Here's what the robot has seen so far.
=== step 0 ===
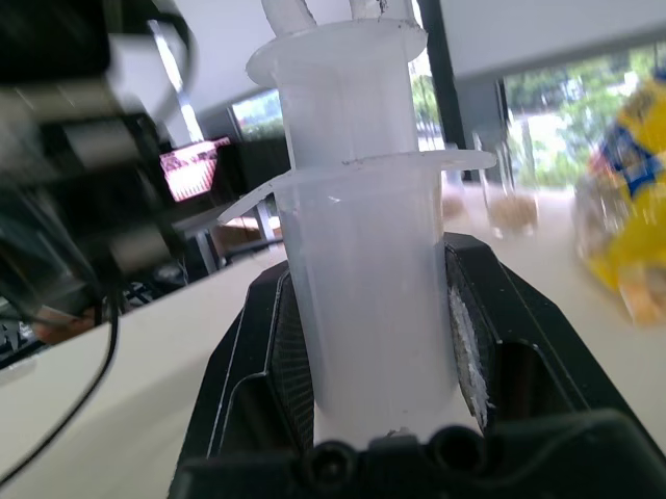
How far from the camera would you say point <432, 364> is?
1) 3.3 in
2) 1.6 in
1
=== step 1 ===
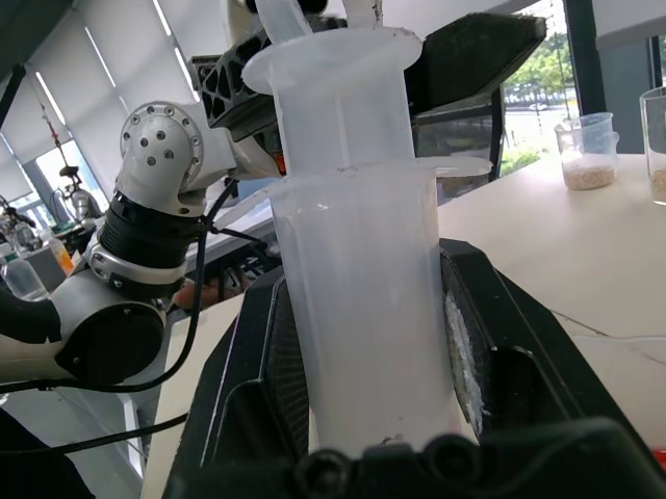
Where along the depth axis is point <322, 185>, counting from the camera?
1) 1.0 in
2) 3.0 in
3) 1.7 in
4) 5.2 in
2
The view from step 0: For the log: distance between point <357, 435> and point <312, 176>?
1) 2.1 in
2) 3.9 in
1
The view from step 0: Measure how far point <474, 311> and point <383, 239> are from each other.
0.8 in
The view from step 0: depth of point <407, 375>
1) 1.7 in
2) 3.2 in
2
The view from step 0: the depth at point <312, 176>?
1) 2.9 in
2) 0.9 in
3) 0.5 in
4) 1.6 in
1
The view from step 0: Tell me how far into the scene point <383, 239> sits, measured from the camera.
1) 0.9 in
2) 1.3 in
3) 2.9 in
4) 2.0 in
3
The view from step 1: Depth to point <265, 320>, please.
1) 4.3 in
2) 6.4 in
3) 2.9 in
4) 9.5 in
3
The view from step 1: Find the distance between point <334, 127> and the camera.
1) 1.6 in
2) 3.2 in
2
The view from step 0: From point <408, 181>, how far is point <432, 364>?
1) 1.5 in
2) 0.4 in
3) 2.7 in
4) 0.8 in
1
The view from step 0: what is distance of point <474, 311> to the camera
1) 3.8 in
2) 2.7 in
2
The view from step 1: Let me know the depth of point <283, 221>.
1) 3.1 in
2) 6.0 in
1
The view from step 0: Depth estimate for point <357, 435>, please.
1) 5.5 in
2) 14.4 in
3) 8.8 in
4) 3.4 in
4
